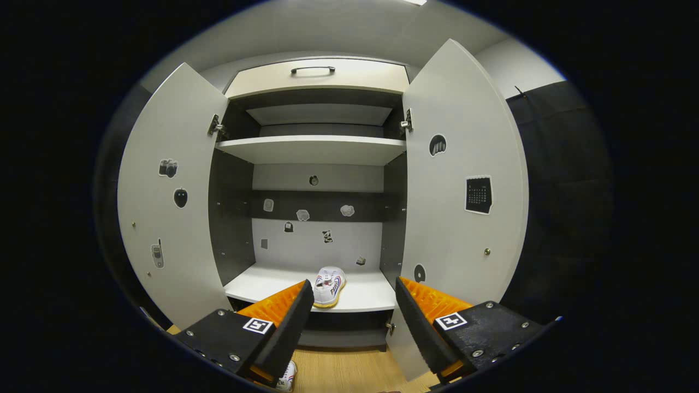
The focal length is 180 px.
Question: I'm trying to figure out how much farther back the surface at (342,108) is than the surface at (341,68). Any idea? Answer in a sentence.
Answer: The distance from the camera to the surface at (342,108) minus the distance to the surface at (341,68) comes out to 16.1 cm.

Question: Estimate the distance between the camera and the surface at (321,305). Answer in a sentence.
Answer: The range from the camera to the surface at (321,305) is 41.1 cm.

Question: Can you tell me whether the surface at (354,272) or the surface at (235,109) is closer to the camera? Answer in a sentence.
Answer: Of the surface at (354,272) and the surface at (235,109), the camera is closer to the surface at (235,109).

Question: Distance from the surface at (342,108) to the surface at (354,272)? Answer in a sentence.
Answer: The surface at (354,272) and the surface at (342,108) are 75.2 cm apart.

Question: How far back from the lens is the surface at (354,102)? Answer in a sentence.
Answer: From the lens, the surface at (354,102) is about 50.6 cm away.

